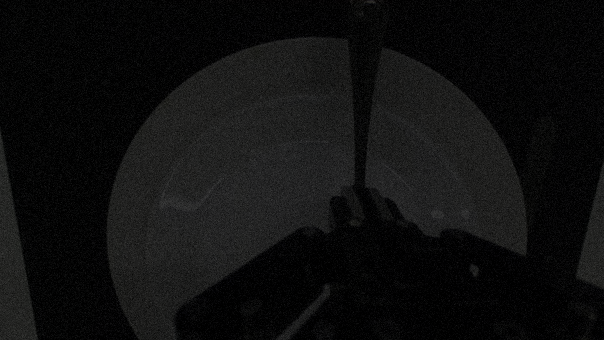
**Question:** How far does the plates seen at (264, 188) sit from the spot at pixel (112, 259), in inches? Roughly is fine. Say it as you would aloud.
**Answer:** Four inches

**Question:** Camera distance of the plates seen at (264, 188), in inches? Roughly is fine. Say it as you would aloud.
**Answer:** Eight inches

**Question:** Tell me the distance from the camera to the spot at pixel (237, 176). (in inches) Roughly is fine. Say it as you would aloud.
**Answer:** Eight inches

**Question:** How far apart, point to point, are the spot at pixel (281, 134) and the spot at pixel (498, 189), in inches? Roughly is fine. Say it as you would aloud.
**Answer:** Five inches

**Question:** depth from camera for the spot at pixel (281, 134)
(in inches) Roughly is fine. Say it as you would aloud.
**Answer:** Eight inches

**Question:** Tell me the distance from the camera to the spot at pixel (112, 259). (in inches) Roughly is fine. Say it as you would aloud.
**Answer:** Eight inches

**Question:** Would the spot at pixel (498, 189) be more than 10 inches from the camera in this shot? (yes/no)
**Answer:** No

